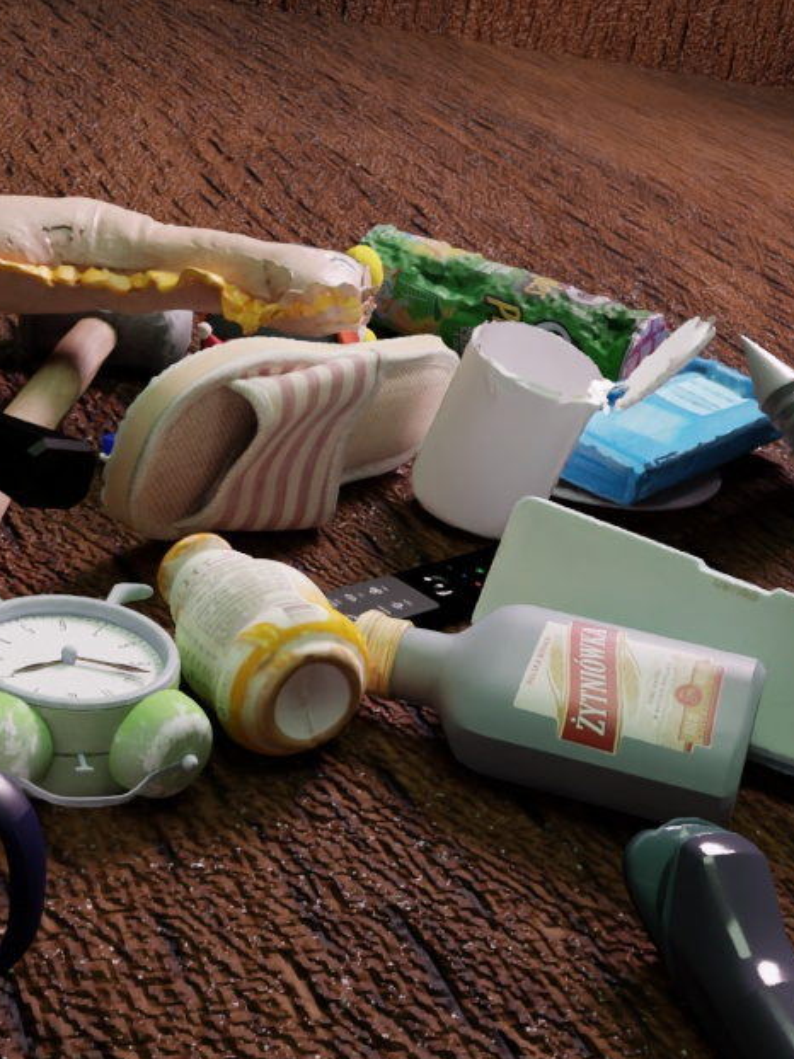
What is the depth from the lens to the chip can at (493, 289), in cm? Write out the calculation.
Edge pixels: (361, 240), (663, 340)
Actual span across the line of sight ~ 22.0 cm
Span in the image = sqrt((663 - 361)**2 + (340 - 240)**2) = 318 px
Focal length ~ 1560 px
Depth = focal length * actual span / span in the image = 1560 * 22.0 / 318 = 107.9 cm
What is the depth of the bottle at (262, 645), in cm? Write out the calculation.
Edge pixels: (177, 541), (333, 738)
Actual span across the line of sight ~ 9.9 cm
Span in the image = sqrt((333 - 177)**2 + (738 - 541)**2) = 251 px
Depth = focal length * actual span / span in the image = 1560 * 9.9 / 251 = 61.5 cm
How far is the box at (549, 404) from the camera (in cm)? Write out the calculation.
Edge pixels: (471, 534), (699, 318)
Actual span across the line of sight ~ 16.2 cm
Span in the image = sqrt((699 - 471)**2 + (534 - 318)**2) = 314 px
Depth = focal length * actual span / span in the image = 1560 * 16.2 / 314 = 80.5 cm
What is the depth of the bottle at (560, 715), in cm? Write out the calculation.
Edge pixels: (356, 627), (754, 723)
Actual span across the line of sight ~ 16.2 cm
Span in the image = sqrt((754 - 356)**2 + (723 - 627)**2) = 409 px
Depth = focal length * actual span / span in the image = 1560 * 16.2 / 409 = 61.8 cm
